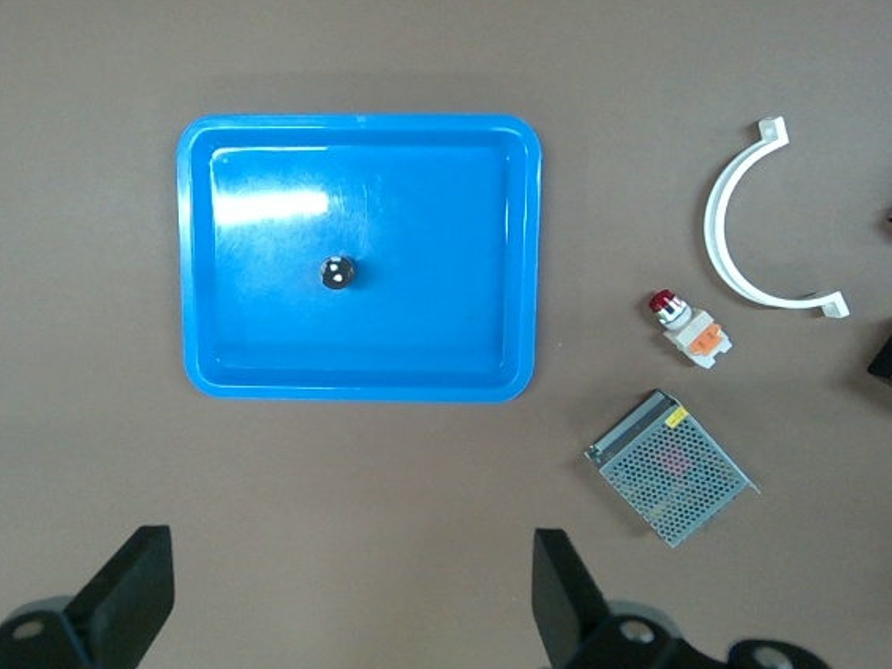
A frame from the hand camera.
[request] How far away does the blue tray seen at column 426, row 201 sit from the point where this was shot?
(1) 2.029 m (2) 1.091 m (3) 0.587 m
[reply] 3
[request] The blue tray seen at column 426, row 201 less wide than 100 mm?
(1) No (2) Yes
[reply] 1
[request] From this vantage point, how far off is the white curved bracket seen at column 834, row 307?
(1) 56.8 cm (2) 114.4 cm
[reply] 1
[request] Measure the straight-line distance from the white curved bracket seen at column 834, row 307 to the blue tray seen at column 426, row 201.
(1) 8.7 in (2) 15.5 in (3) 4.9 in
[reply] 2
